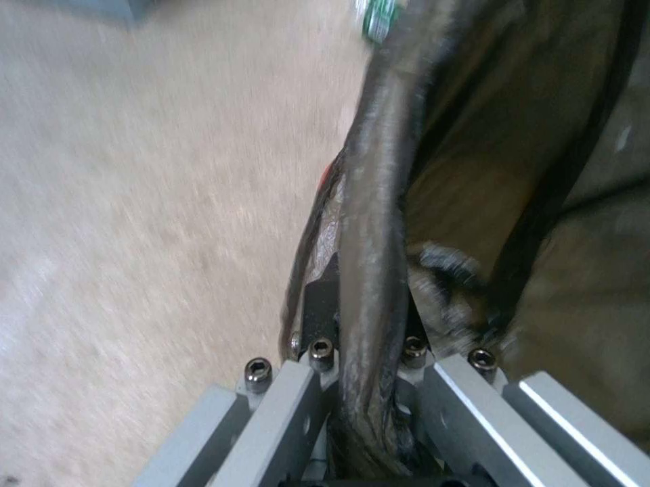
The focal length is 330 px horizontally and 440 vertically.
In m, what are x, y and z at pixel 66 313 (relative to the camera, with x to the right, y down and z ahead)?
(-0.308, 0.059, 0.391)

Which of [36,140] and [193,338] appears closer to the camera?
[193,338]

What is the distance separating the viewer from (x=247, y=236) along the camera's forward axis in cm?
43.8

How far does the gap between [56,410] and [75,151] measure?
281mm

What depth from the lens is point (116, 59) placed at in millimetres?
557

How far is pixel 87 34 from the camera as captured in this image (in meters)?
0.581

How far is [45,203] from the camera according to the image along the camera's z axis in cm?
44.6

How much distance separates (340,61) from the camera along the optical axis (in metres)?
0.563

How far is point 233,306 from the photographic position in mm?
403

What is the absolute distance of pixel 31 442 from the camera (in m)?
0.339

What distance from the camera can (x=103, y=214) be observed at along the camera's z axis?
1.451 ft

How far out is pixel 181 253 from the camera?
0.427 meters

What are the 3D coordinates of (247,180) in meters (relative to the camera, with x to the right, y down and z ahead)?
(-0.109, -0.072, 0.472)

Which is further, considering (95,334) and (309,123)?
(309,123)

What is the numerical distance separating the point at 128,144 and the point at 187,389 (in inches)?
11.73

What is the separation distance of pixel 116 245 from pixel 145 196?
63 mm

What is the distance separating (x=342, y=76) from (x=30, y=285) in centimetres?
48.9

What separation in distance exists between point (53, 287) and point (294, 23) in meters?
0.483

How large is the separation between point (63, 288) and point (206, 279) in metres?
0.174

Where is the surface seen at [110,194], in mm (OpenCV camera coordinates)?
(-297, -55, 455)

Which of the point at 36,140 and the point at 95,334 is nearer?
the point at 95,334
